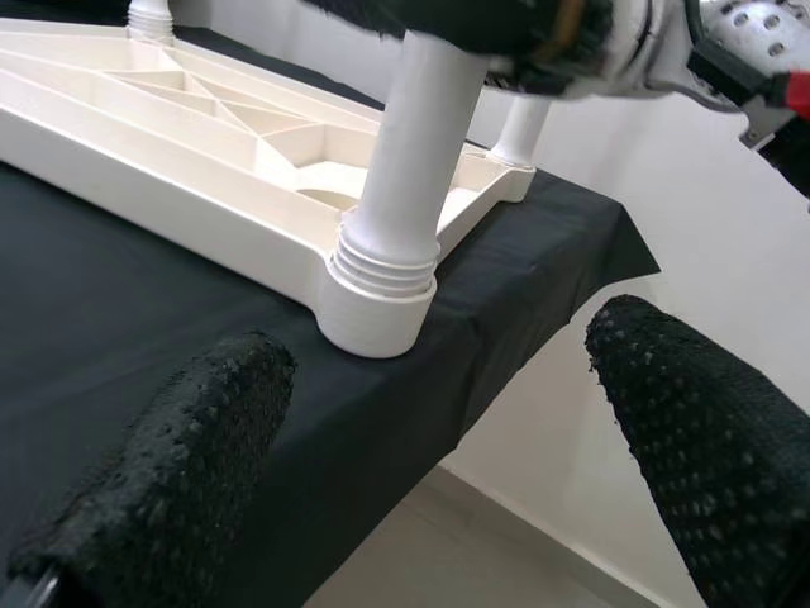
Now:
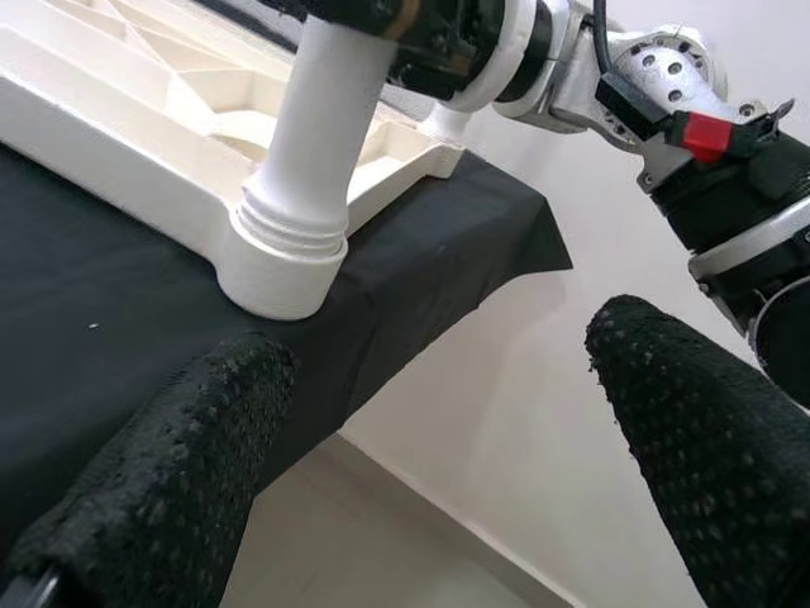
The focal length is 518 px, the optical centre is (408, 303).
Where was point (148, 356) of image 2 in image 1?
hidden
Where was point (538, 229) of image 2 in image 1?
[619, 237]
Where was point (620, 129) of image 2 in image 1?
moved
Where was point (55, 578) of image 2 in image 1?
on the gripper
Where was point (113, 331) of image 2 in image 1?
hidden
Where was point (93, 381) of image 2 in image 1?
hidden
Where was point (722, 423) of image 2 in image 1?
on the gripper
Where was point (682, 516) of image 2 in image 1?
on the gripper
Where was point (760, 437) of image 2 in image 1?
on the gripper
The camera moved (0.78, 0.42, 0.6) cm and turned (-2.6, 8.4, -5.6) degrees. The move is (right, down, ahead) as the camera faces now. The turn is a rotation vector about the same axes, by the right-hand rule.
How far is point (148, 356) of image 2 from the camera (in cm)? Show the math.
Same point in image 1: hidden, so can't triangulate
Depth ≈ 21.5 cm
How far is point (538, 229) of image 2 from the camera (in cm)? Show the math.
Same point in image 1: (619, 237)
Lens distortion: small
Without the rotation = (619, 237) rotated by (2.6, -8.4, 5.6) degrees = (542, 233)
Parallax in x = 542 - 538 = 4 px, too small to triangulate
Depth ≈ 65.4 cm
